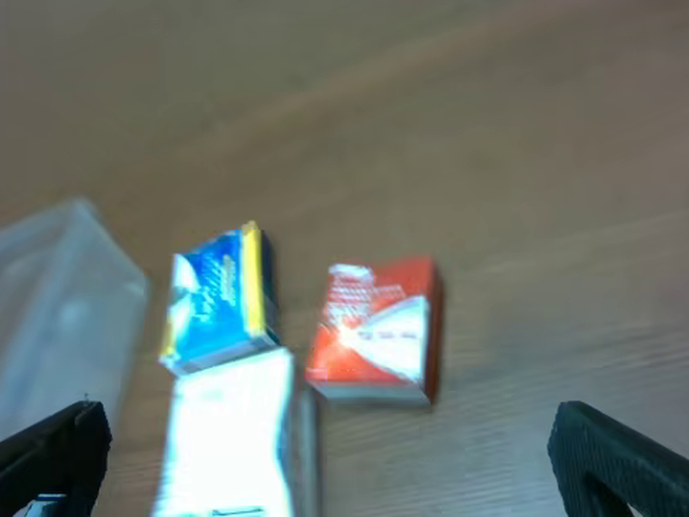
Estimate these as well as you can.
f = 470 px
To line the gripper up with the red box seen at (x=373, y=359), it needs to move 3 centimeters to the right.
Relative to the jaws, the side-to-side position of the blue box seen at (x=220, y=328) is 7 centimeters to the left.
Along the tool axis, the red box seen at (x=373, y=359) sits beyond the tool tip by 15 centimeters.
Projected onto the approach axis, the distance from the fingertips to the blue box seen at (x=220, y=328) comes to 21 centimeters.
